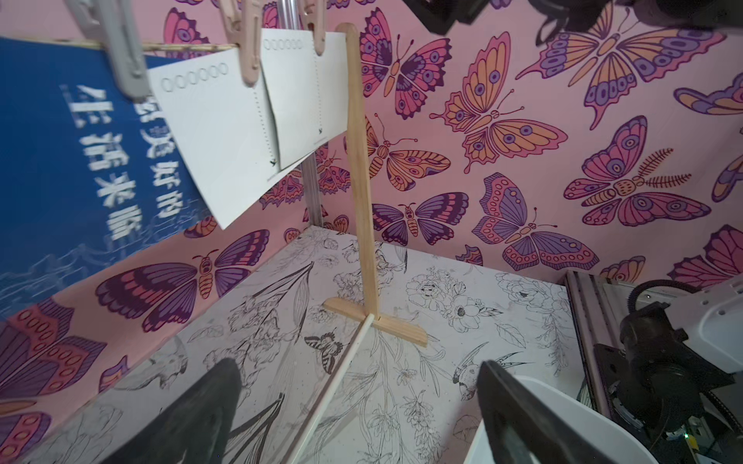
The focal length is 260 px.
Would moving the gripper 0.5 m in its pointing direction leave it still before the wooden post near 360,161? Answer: no
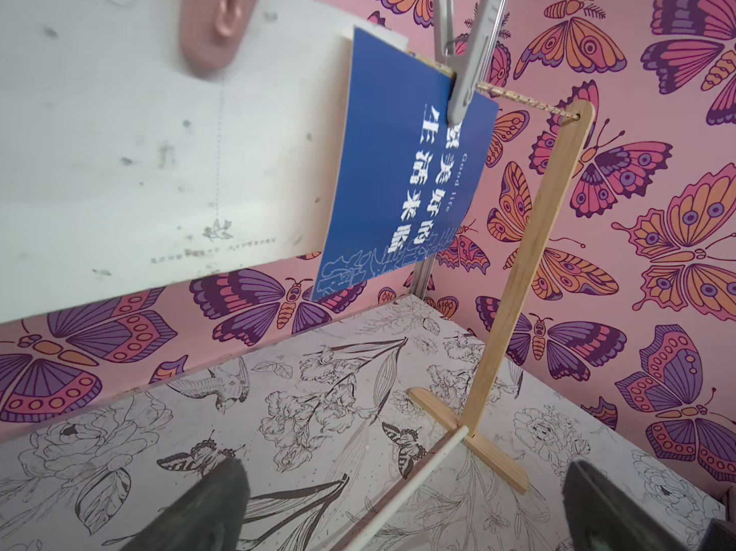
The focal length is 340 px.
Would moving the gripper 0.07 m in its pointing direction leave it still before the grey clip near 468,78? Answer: yes
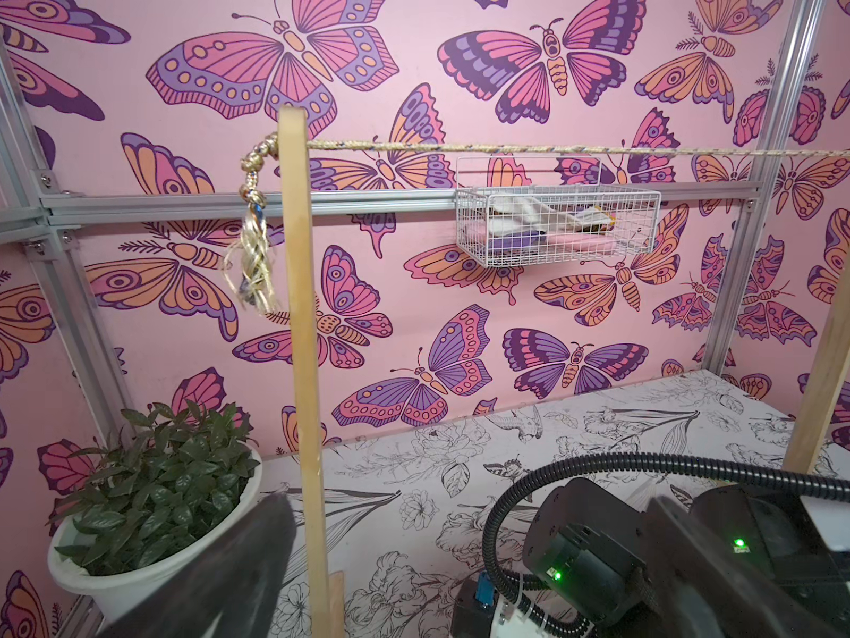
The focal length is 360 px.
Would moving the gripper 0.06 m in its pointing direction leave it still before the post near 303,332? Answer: yes
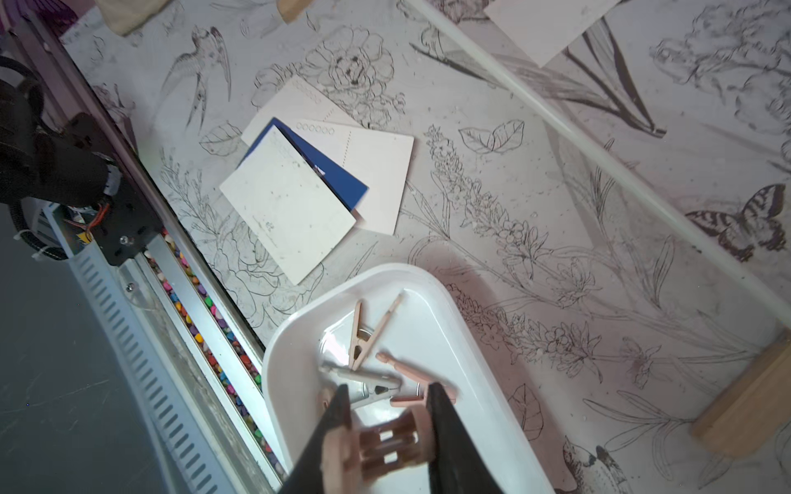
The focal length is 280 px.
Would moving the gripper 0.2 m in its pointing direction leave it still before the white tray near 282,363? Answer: no
